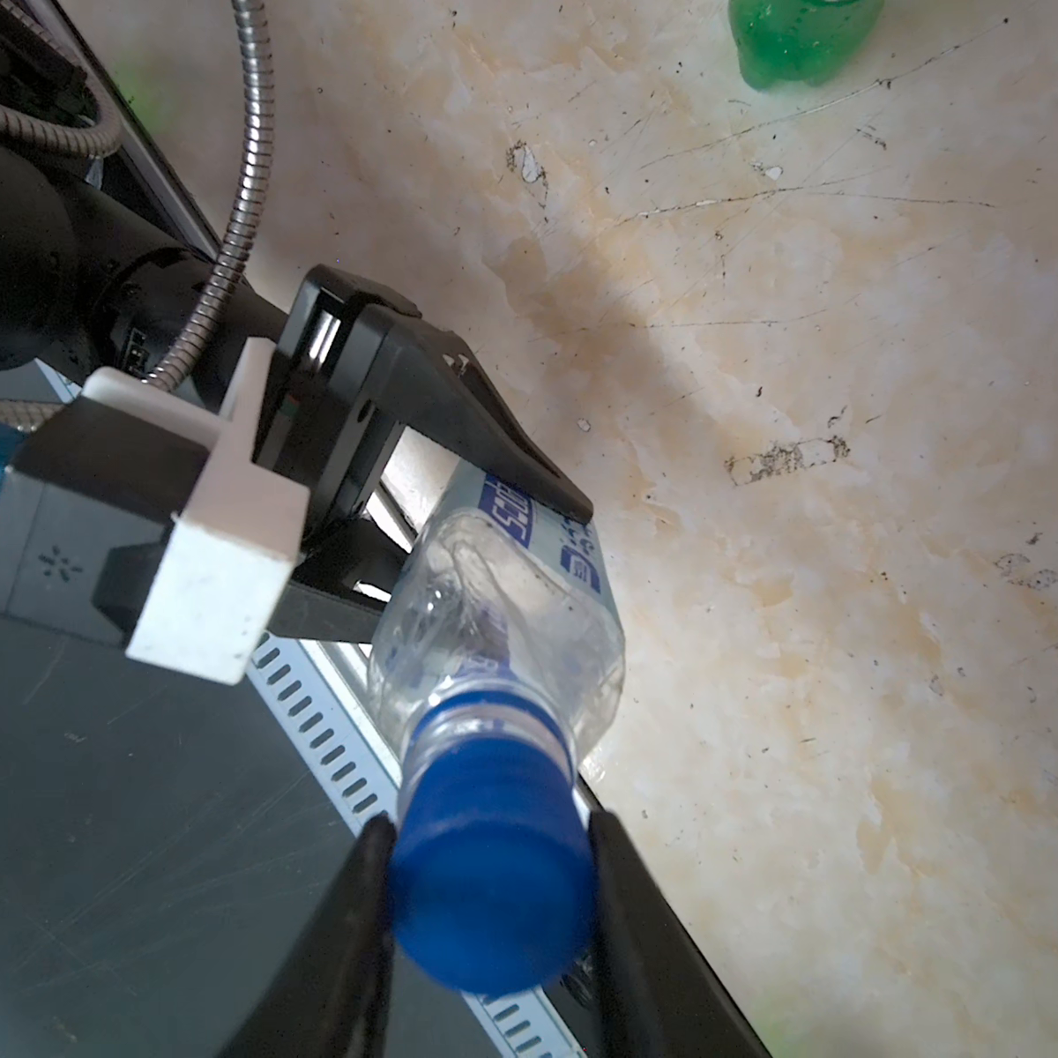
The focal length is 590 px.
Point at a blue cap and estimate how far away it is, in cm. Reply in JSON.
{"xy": [490, 872], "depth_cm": 7.6}
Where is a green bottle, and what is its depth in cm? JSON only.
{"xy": [796, 38], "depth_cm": 24.3}
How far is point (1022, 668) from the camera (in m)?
0.289
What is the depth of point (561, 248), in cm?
30.5
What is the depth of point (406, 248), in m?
0.318
